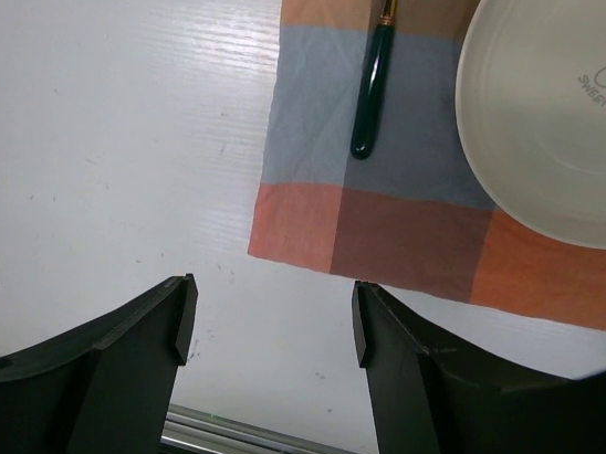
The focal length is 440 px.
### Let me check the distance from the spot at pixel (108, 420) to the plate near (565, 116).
28.5 cm

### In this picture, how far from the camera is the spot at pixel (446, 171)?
29.2 cm

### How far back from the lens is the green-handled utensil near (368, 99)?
27.7 cm

